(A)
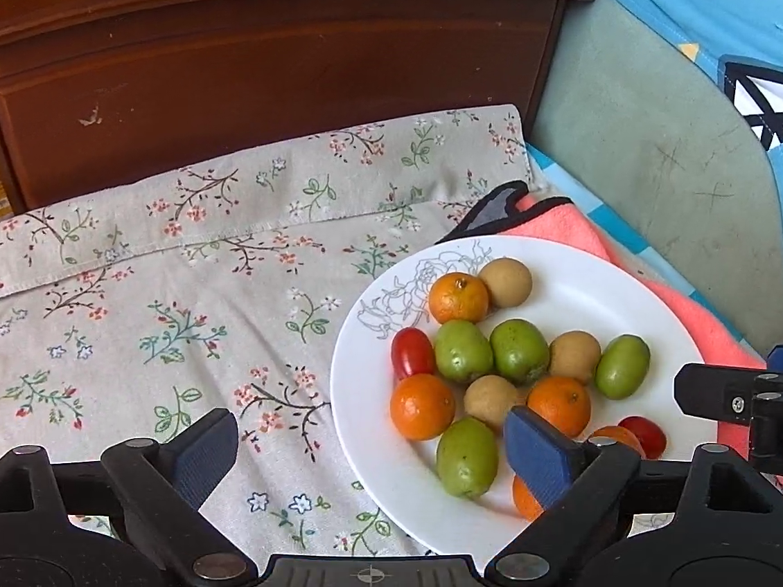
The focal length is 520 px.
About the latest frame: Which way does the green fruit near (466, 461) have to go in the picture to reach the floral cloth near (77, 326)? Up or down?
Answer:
Up
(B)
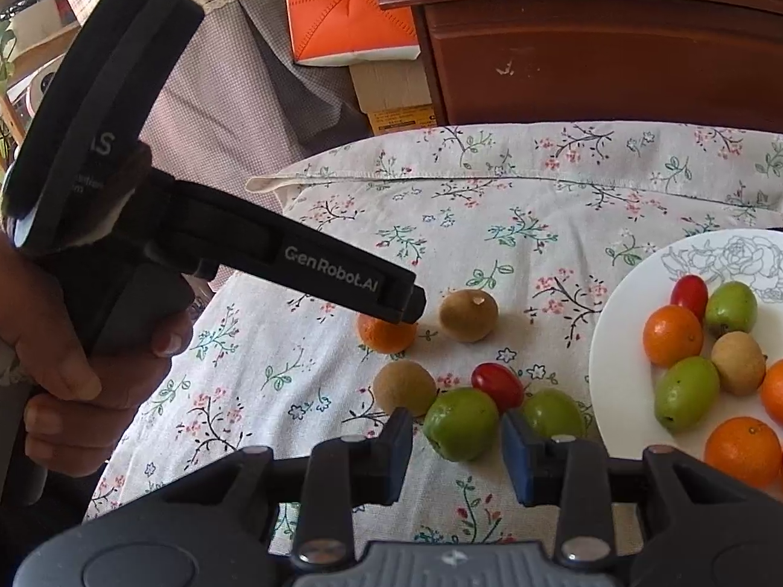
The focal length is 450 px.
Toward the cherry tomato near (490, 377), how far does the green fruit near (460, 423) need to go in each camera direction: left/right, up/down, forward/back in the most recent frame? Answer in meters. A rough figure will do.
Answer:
Right by 0.01 m / up by 0.02 m / forward by 0.02 m
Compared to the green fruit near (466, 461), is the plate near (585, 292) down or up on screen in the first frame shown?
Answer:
Up
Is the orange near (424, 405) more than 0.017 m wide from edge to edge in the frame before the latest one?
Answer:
Yes
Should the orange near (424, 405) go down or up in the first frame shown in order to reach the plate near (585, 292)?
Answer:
Up
